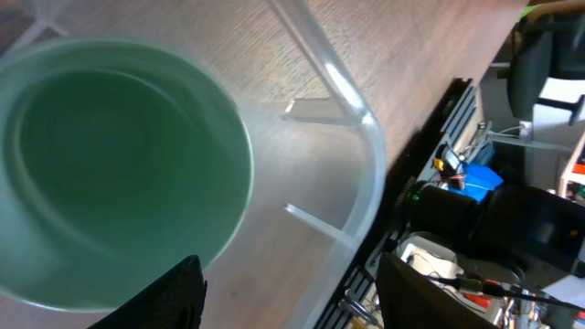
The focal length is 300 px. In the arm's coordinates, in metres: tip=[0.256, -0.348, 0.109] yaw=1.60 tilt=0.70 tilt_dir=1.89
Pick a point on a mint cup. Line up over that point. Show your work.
Mint cup: pixel (126, 170)
Going straight down, the gripper lands at: (178, 184)
Offset right in the image ≈ -0.025 m
Offset up in the image ≈ 0.011 m
Image right, in the arm's axes = (cos(yaw), sin(yaw)) = (cos(1.60), sin(1.60)) = (-0.029, 1.000)
Image up, in the arm's axes = (-sin(yaw), cos(yaw)) = (-1.000, -0.029)
Move = offset right × image right + offset up × image up = -0.025 × (-0.029, 1.000) + 0.011 × (-1.000, -0.029) = (-0.010, -0.025) m
Goal = tip + move = (0.256, -0.348) + (-0.010, -0.025) = (0.246, -0.373) m
Length of the move = √((-0.010)² + (-0.025)²) = 0.027 m
Lined up to begin with (within 0.02 m)? 0.027 ≥ 0.02, so no
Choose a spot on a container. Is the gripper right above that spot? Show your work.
Container: pixel (257, 41)
Going straight down, the gripper lands at: (178, 184)
Offset right in the image ≈ 0.067 m
Offset up in the image ≈ 0.086 m
Image right, in the arm's axes = (cos(yaw), sin(yaw)) = (cos(1.60), sin(1.60)) = (-0.029, 1.000)
Image up, in the arm's axes = (-sin(yaw), cos(yaw)) = (-1.000, -0.029)
Move = offset right × image right + offset up × image up = 0.067 × (-0.029, 1.000) + 0.086 × (-1.000, -0.029) = (-0.088, 0.065) m
Goal = tip + move = (0.256, -0.348) + (-0.088, 0.065) = (0.168, -0.283) m
Length of the move = √((-0.088)² + 0.065²) = 0.109 m
Lined up (within 0.02 m)? 0.109 ≥ 0.02, so no
